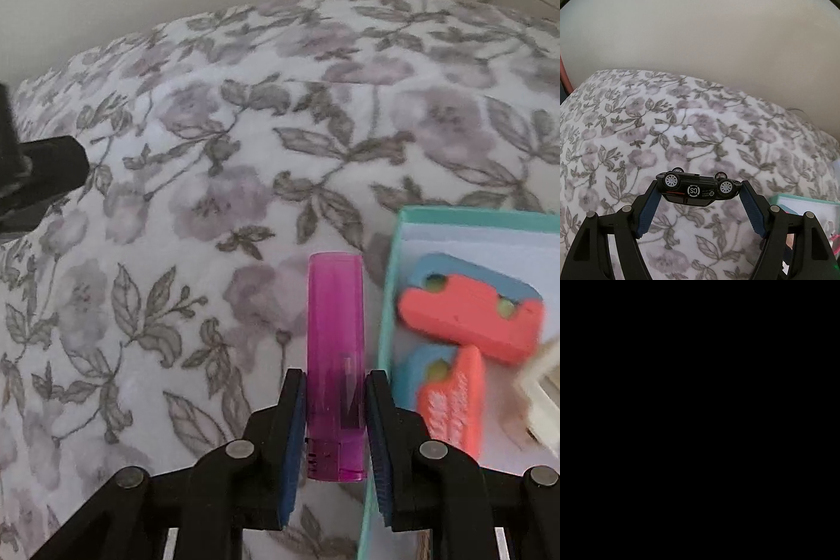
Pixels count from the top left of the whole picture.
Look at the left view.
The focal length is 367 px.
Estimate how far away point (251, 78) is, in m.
0.277
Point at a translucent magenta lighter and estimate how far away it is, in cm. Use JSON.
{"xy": [334, 317], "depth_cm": 12.5}
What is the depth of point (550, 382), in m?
0.140
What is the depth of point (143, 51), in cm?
34.5
